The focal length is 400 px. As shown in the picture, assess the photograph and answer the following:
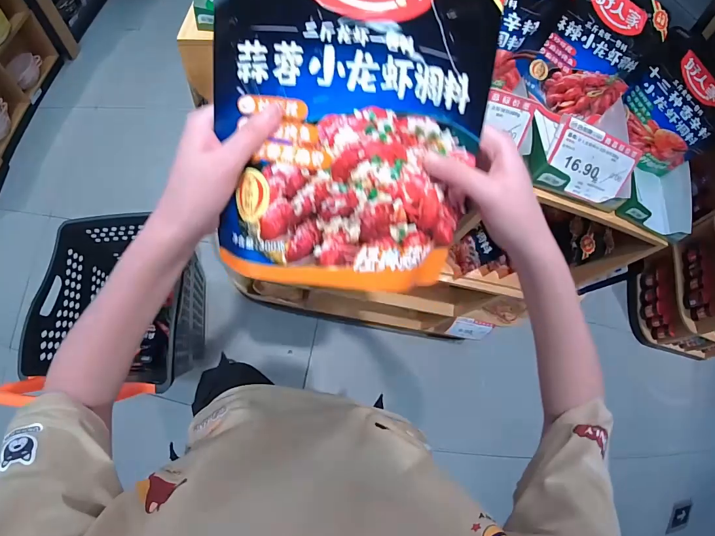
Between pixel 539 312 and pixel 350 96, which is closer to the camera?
pixel 350 96

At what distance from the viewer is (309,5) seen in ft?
0.67

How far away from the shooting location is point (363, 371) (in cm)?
149.6

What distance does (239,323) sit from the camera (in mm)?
1424

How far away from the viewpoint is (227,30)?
0.690ft

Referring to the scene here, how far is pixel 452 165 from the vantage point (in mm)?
261

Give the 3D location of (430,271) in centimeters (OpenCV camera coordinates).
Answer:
(5.6, 0.3, 30.5)

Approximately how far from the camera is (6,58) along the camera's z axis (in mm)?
1275

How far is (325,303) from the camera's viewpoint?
4.519ft

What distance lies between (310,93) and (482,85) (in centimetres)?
11.8

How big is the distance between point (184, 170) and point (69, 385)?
0.687 ft

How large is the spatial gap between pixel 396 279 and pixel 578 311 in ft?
0.53

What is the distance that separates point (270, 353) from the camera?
4.564ft

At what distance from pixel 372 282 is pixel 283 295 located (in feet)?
3.67

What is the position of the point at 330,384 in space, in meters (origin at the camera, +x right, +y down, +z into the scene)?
(-0.088, 0.424, 1.432)

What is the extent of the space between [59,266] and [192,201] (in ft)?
3.04

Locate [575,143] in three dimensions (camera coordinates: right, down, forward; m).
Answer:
(0.281, -0.150, 0.432)

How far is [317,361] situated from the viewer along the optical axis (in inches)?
55.92

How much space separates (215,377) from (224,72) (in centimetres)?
69.1
